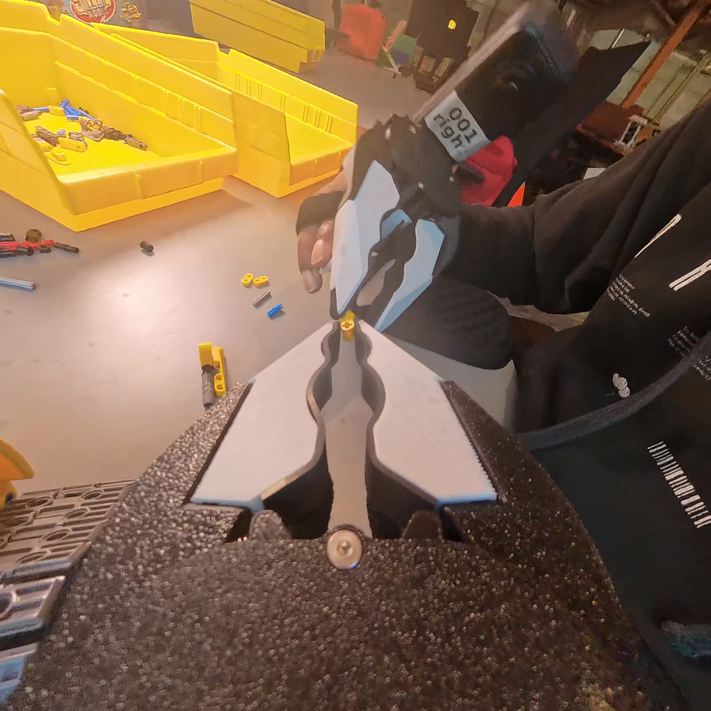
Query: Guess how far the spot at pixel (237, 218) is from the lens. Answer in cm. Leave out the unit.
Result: 36.3
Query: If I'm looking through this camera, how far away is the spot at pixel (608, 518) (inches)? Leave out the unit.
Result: 7.0
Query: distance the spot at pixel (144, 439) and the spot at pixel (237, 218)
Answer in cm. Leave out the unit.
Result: 28.3
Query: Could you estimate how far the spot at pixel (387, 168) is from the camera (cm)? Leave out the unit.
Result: 18.7
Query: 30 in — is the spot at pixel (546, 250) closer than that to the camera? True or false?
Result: True.
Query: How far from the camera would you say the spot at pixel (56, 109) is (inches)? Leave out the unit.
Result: 15.7
